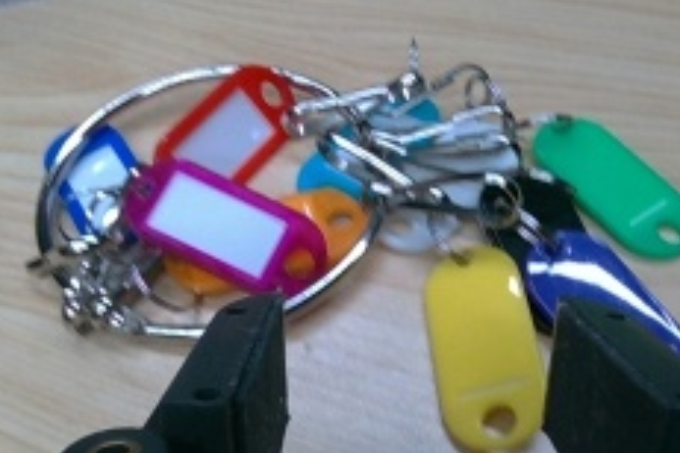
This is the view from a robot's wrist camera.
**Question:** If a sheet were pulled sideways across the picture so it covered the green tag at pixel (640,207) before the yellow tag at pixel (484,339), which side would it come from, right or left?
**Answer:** Right.

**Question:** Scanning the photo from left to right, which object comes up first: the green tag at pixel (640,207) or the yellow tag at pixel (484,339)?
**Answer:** The yellow tag.

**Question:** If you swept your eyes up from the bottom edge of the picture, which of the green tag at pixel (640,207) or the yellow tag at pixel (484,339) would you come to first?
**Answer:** The yellow tag.

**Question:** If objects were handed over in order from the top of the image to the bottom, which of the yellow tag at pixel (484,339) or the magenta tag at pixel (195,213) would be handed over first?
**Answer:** The magenta tag.

